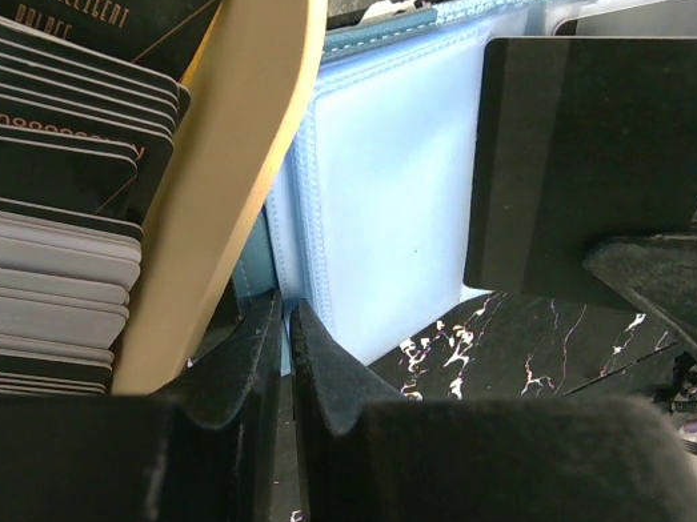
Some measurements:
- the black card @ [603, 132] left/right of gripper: right
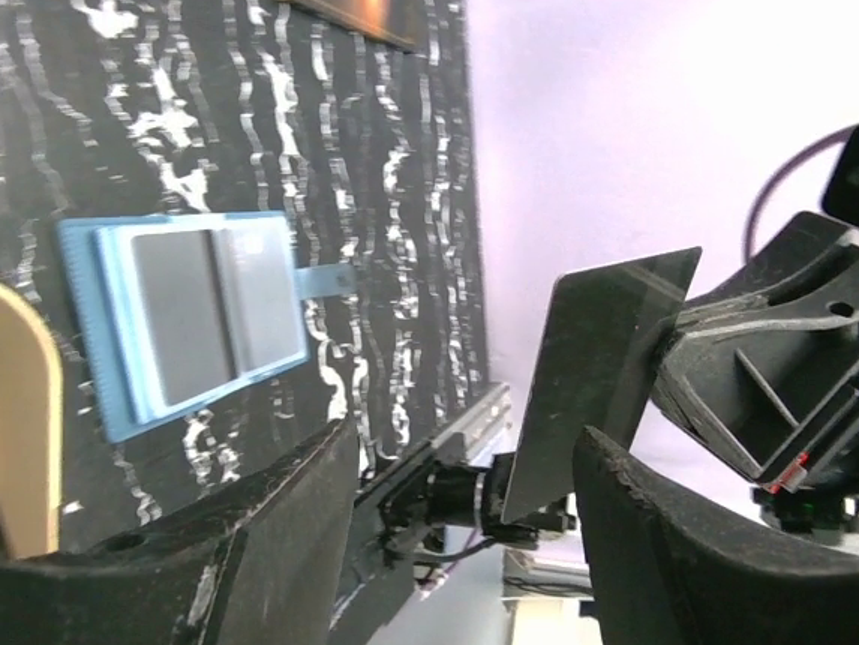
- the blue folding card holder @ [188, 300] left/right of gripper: left
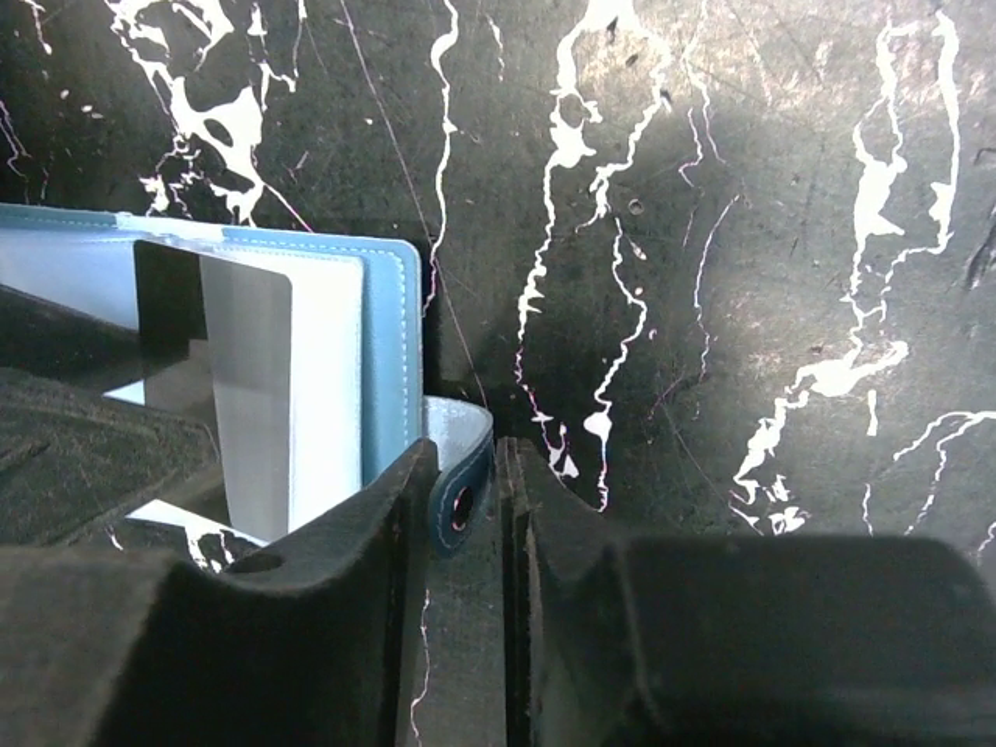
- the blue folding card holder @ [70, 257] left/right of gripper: left
